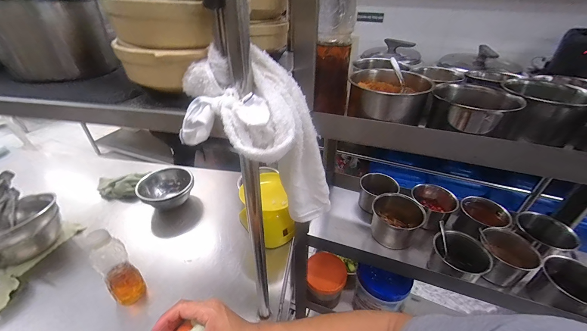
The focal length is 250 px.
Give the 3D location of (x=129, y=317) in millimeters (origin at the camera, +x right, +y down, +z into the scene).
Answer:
(-383, 355, 593)

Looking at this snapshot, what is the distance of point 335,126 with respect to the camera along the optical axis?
19.18 inches

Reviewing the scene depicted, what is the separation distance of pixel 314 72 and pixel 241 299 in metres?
0.545

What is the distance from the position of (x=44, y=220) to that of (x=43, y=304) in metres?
0.254

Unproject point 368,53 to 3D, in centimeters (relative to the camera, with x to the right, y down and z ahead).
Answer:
(44.9, -67.2, 152.6)

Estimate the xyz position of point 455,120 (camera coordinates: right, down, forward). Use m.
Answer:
(0.272, -0.077, 0.428)

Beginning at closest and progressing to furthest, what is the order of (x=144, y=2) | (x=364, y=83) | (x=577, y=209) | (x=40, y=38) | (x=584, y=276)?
(x=144, y=2), (x=40, y=38), (x=364, y=83), (x=584, y=276), (x=577, y=209)

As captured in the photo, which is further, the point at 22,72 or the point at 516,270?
the point at 516,270

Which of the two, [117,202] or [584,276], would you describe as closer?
[584,276]

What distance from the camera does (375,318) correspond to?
389 mm

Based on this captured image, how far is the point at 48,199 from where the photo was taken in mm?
787

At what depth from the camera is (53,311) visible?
0.602 meters

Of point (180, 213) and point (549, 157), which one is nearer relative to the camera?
point (549, 157)

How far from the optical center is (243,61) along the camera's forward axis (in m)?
0.268

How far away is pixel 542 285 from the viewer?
56.7 cm

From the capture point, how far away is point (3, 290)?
2.039 feet

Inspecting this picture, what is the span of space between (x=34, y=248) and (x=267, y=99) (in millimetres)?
875

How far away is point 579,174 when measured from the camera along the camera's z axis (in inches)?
15.13

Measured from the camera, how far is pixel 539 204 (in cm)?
133.5

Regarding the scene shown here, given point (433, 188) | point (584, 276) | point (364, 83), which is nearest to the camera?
point (364, 83)

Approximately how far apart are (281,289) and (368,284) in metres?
0.290

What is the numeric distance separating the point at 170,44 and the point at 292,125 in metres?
0.157

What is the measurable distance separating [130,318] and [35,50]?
0.568 meters
